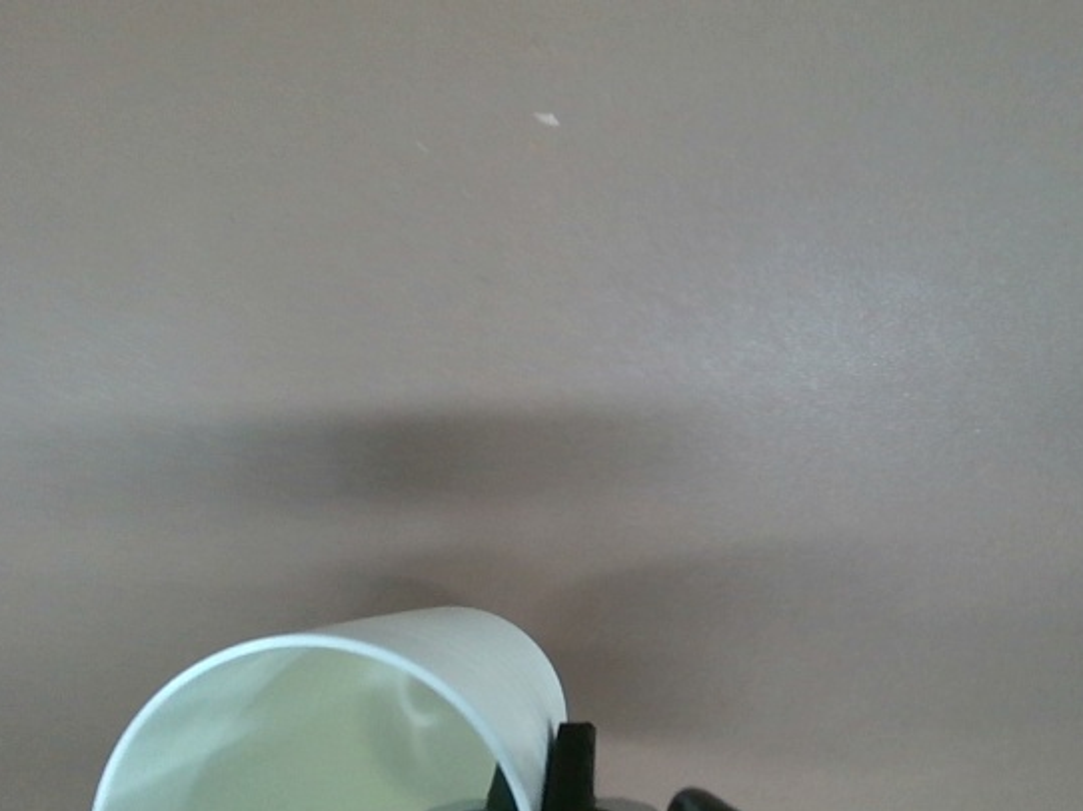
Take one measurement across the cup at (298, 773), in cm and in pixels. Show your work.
True size ≈ 7.2 cm
Opposite edges: (104, 770), (541, 778)
Size in the image = √((541 − 104)² + (778 − 770)²) = 437 px
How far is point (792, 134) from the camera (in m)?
0.23
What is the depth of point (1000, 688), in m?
0.25
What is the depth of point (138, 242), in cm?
24.6
